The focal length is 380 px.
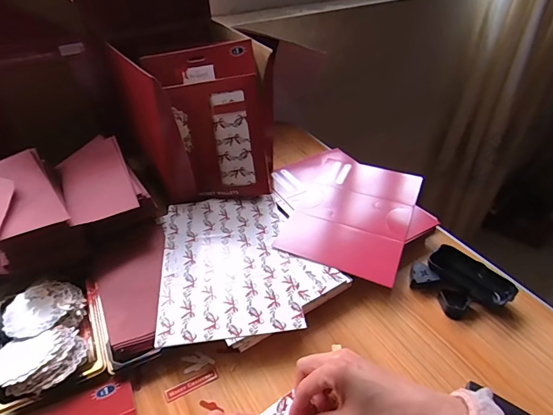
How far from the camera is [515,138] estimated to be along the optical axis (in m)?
1.423

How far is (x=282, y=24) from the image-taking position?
2.793 ft

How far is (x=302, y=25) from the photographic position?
2.921ft

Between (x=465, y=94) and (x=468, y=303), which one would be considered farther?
(x=465, y=94)

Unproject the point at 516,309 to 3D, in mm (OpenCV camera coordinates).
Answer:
(311, 133, 497)

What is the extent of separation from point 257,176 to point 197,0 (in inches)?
14.37

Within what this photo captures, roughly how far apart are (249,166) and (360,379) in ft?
1.193

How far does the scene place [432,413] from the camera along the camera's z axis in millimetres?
322

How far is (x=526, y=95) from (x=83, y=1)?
1317 millimetres

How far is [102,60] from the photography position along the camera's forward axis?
685mm

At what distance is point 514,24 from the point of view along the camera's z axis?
44.42 inches

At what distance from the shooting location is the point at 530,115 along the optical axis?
1353 millimetres

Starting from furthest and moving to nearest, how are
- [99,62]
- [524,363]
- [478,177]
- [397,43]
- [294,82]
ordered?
[478,177], [397,43], [294,82], [99,62], [524,363]

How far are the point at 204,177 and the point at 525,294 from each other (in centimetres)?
50.4

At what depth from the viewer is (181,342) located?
43.6 centimetres

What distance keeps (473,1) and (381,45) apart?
0.950ft

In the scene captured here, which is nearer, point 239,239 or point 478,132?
point 239,239

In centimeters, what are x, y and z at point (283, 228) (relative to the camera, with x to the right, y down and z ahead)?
(1.1, 3.2, 59.4)

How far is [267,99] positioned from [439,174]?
3.140ft

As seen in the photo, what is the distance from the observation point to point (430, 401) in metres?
0.330

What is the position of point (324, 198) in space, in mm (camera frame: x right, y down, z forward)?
(80, -16, 635)

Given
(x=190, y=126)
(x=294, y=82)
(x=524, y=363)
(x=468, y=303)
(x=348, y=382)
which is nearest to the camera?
(x=348, y=382)
